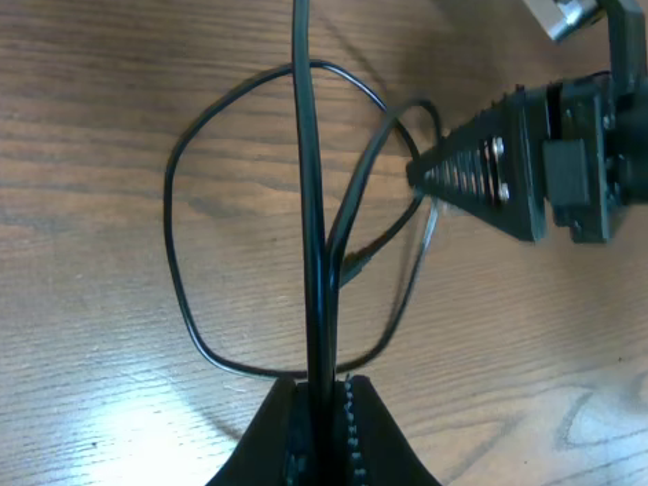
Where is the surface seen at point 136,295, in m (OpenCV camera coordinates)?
(-0.103, 0.029, 0.247)

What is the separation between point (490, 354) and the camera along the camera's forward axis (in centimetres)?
34.6

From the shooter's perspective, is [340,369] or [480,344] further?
[480,344]

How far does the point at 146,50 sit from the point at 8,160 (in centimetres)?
9.3

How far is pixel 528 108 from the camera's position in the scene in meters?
0.181

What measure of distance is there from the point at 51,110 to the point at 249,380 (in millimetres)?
185

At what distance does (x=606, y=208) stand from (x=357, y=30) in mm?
202

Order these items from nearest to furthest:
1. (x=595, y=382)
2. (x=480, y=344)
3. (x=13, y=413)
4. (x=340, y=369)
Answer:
1. (x=13, y=413)
2. (x=340, y=369)
3. (x=480, y=344)
4. (x=595, y=382)

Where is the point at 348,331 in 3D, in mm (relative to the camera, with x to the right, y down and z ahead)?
(16, 58, 297)

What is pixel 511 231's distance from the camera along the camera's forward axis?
20.4 cm

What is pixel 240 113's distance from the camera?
0.270m

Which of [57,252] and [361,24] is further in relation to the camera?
[361,24]

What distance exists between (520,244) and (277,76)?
22.9 centimetres

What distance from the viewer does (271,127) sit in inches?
10.93

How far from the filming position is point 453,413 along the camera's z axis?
332mm

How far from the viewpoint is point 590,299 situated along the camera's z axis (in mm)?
391

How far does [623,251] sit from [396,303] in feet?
0.812

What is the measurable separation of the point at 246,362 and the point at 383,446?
0.219m

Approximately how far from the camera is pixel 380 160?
0.308 metres

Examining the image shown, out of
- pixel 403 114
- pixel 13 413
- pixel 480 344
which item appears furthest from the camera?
pixel 480 344

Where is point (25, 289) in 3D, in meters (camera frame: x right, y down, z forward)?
(-0.152, 0.024, 0.226)

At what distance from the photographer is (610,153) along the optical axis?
18.0cm

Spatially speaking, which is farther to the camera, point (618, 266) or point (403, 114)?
point (618, 266)
